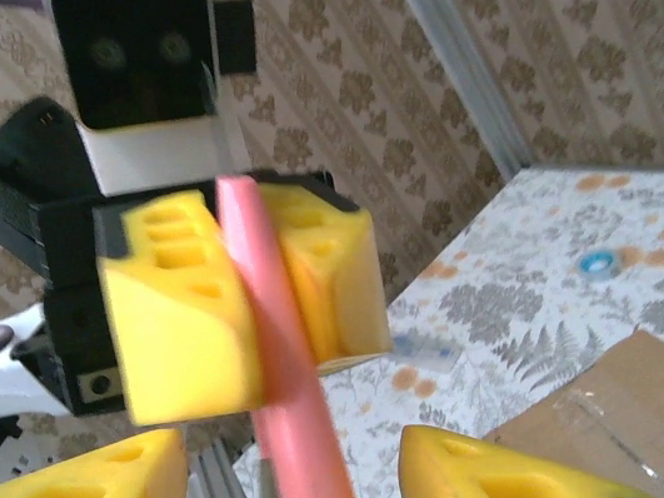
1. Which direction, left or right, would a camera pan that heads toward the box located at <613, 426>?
Right.
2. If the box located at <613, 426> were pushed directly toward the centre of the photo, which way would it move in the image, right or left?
Left.
